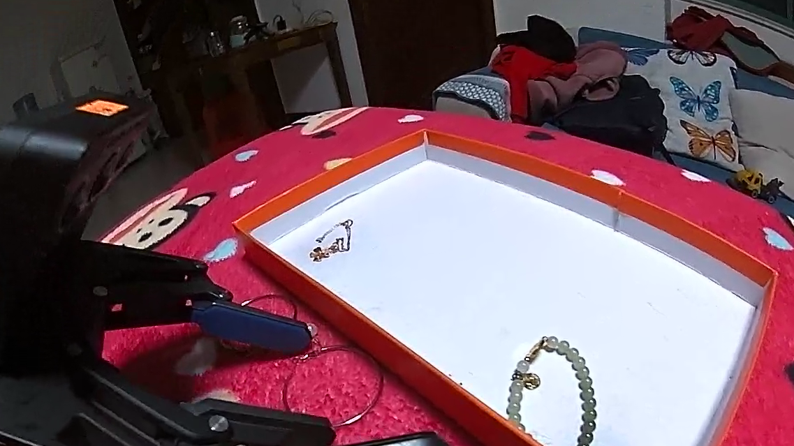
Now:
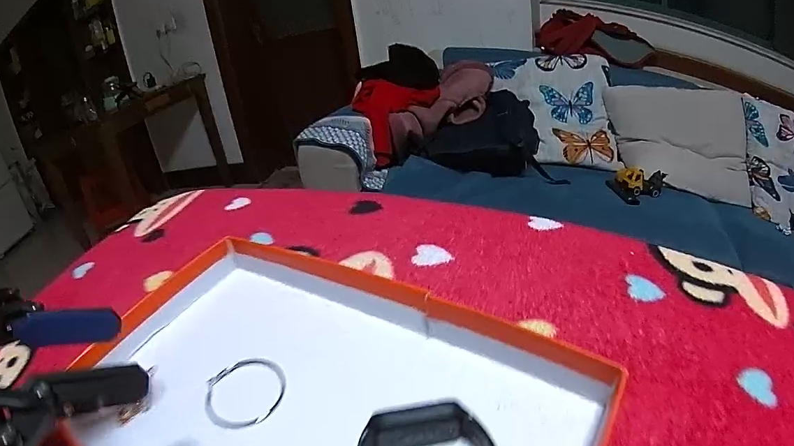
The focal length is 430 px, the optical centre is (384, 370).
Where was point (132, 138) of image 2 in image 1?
[256, 77]
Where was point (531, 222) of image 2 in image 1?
[684, 173]
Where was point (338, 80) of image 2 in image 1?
[475, 43]
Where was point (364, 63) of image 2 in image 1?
[501, 30]
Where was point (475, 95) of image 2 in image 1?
[609, 76]
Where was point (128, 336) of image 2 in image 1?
[323, 192]
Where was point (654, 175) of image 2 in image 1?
[772, 182]
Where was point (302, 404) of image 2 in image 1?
[505, 263]
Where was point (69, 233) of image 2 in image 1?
[182, 160]
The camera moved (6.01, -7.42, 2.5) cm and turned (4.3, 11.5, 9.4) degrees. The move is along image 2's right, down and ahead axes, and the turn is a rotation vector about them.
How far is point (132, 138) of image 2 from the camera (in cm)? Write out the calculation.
Same point in image 1: (256, 77)
Lens distortion: too large to triangulate
Depth by eye ≈ 228.8 cm
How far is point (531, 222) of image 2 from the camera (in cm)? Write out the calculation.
Same point in image 1: (684, 173)
Lens distortion: too large to triangulate
Depth by eye ≈ 34.3 cm
